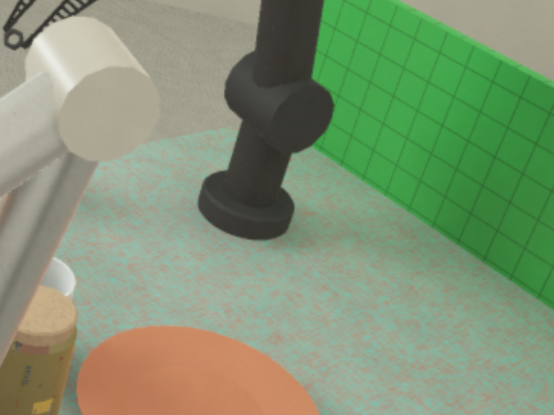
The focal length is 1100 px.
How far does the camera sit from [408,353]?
4.299ft

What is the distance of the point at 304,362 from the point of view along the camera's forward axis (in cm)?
123.6

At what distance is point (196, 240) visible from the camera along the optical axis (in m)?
1.391

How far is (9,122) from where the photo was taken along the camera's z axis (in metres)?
0.544

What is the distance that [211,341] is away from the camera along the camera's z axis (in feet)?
3.923

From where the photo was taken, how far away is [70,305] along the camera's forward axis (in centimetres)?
95.9
